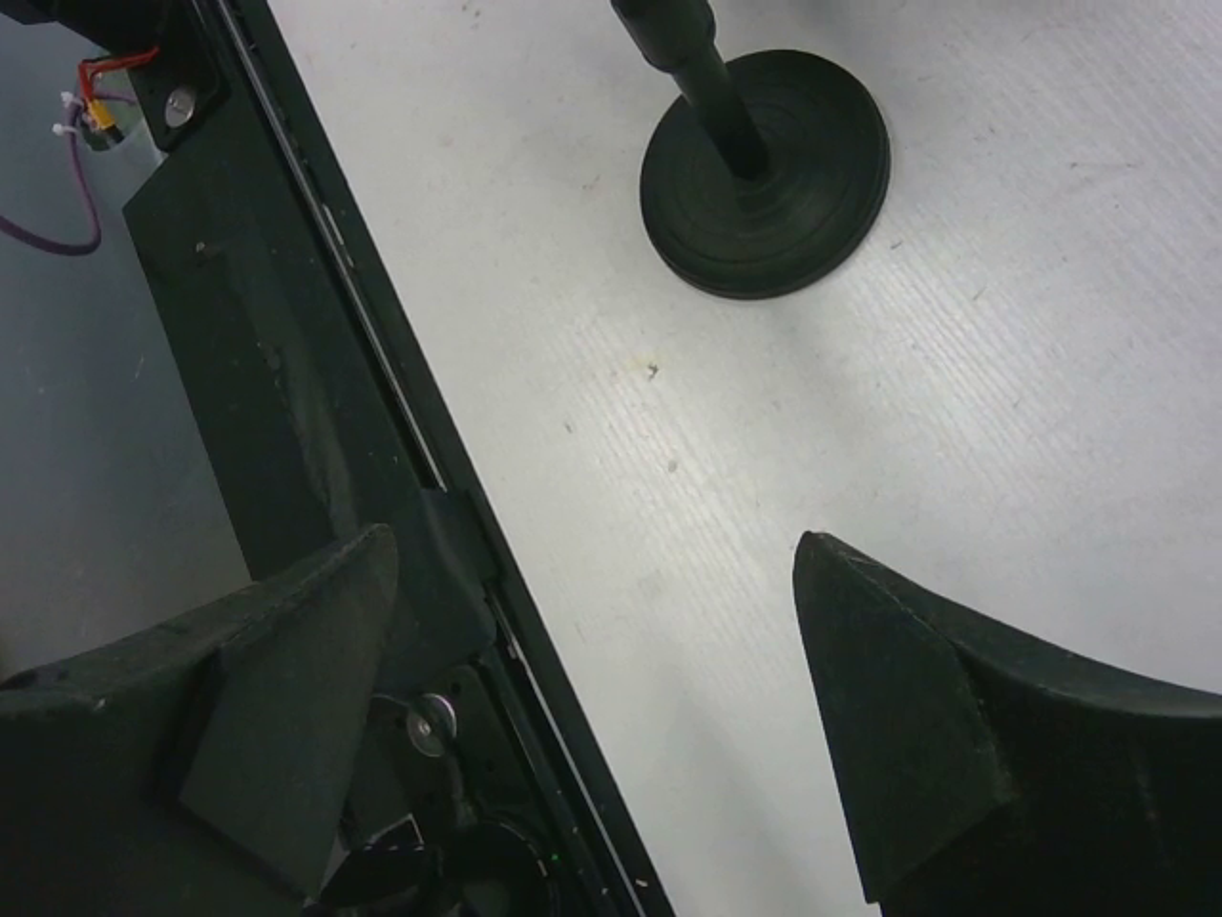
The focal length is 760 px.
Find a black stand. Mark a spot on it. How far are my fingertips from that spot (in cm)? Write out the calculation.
Where the fingertips would meet: at (592, 550), depth ≈ 14.9 cm
Black stand: at (766, 170), depth ≈ 32.1 cm
Ahead = object depth − fingertip depth = 32.1 − 14.9 = 17.2 cm
Right of the fingertips ≈ 7.1 cm
Down from the fingertips ≈ -14.1 cm
Total distance = √(ahead² + right² + down²) = √(17.2² + 7.1² + (-14.1)²) = 23.3 cm
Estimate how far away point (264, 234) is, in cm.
46.9
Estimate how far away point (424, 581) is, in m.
0.390
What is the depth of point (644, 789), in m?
0.330
